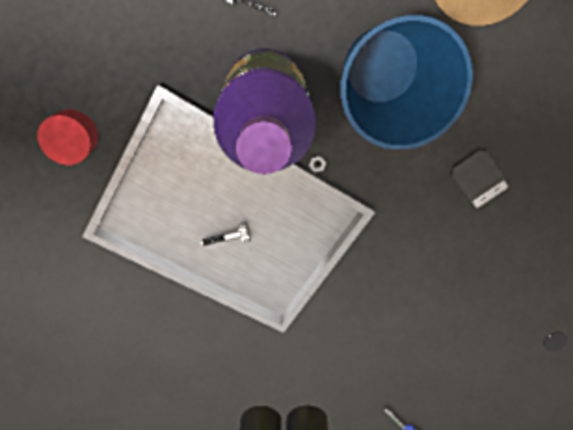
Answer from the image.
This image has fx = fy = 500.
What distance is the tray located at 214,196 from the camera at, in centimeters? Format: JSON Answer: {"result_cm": 45.8}
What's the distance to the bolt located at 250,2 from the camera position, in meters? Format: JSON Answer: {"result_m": 0.385}
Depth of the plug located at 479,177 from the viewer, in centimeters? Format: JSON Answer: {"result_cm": 45.2}
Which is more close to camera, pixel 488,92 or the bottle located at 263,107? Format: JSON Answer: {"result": "bottle located at 263,107"}
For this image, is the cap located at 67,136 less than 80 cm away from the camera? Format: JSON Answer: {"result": true}
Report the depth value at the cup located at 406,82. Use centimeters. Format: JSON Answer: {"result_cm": 41.9}
